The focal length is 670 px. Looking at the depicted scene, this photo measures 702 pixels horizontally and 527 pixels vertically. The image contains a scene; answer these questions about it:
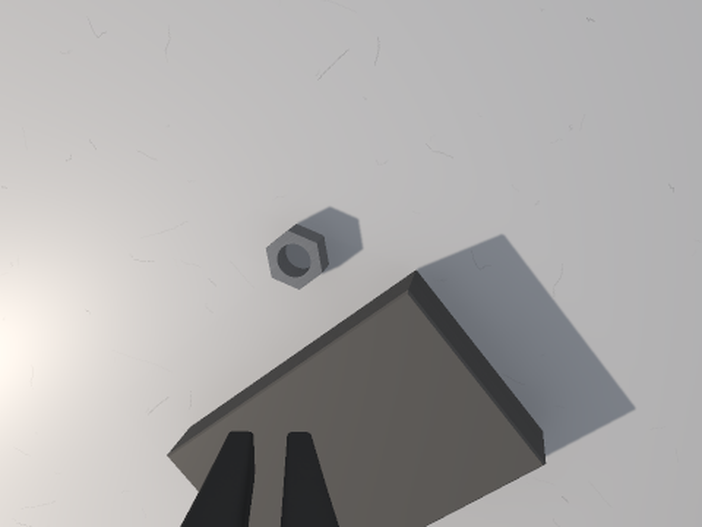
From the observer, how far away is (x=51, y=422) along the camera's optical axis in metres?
0.30

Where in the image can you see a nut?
(287, 268)

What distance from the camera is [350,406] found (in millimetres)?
237

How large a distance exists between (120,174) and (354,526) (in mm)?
160

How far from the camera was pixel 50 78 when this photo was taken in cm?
24.8

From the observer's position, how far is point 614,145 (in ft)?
0.70

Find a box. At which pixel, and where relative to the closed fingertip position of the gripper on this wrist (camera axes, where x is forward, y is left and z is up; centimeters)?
(379,417), offset (8.8, -2.8, -1.3)

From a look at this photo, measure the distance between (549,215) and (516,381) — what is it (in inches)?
2.47

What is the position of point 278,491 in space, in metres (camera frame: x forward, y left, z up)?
(0.255, 0.028, -0.087)

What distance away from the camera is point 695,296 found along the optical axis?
222 mm

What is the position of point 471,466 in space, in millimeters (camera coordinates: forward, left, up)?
(234, -42, -71)

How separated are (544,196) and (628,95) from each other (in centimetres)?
4.0

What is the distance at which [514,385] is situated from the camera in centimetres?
24.6

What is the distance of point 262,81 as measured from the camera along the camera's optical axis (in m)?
0.23

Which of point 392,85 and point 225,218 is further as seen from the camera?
point 225,218

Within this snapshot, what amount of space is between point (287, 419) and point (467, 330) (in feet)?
0.24

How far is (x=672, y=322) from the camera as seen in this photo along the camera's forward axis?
8.91 inches
